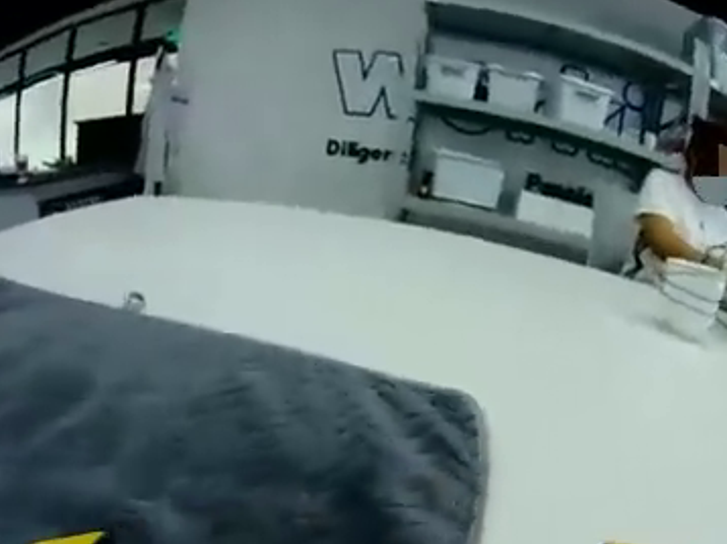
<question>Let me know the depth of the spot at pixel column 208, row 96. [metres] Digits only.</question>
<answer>2.68</answer>
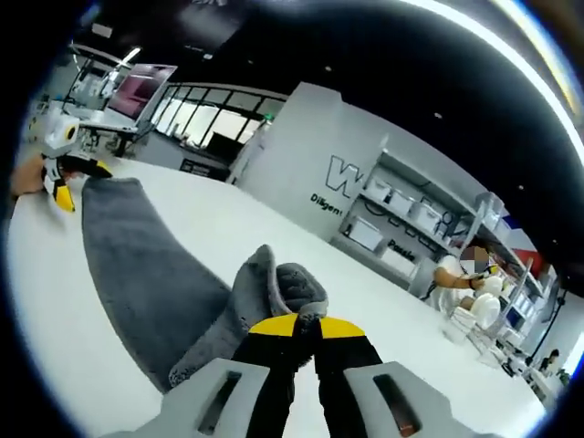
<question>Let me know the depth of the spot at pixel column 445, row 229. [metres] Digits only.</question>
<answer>2.30</answer>
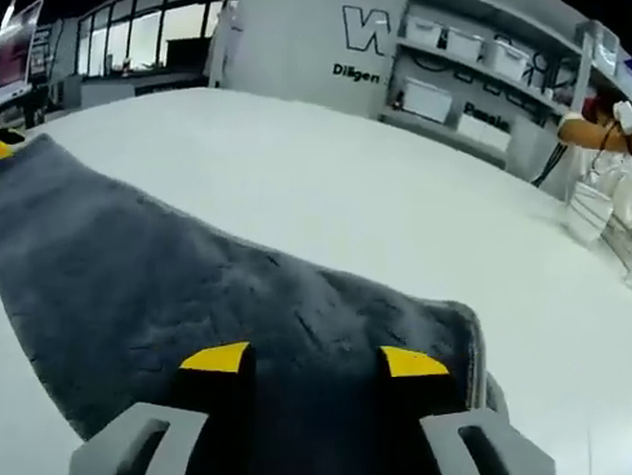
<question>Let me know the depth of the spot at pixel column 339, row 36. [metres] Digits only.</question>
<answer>2.06</answer>
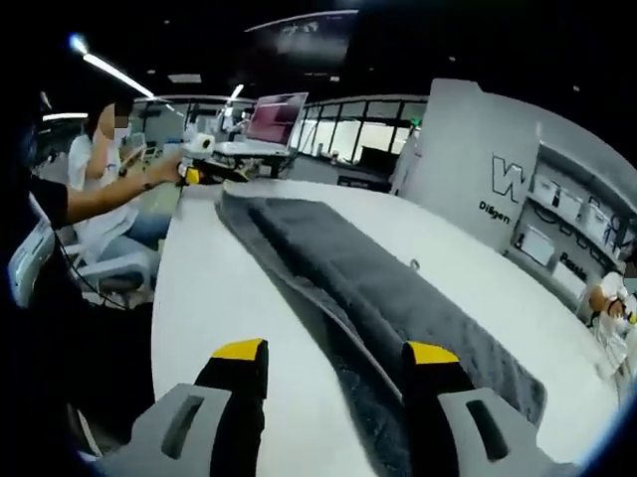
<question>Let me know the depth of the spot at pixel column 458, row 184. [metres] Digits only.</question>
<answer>2.29</answer>
